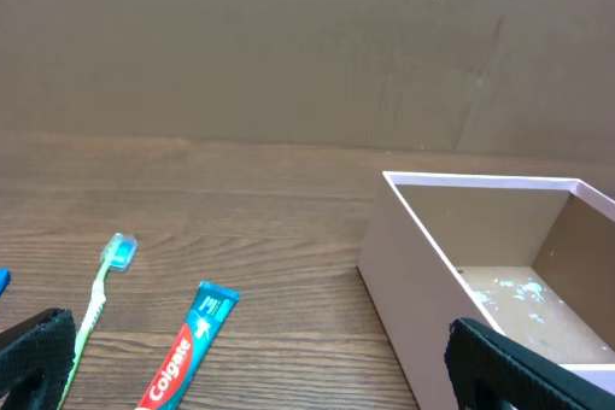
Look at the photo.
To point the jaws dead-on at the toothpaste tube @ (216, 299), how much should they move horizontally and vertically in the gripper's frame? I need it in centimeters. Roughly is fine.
left by 3 centimeters, then down by 14 centimeters
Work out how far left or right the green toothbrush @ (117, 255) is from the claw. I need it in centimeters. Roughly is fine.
left by 13 centimeters
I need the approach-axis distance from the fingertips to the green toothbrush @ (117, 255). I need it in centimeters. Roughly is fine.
approximately 22 centimeters
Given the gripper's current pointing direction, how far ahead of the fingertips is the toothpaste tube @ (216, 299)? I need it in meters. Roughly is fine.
approximately 0.17 meters
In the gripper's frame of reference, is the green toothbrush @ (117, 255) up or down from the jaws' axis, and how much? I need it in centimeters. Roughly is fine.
down by 13 centimeters
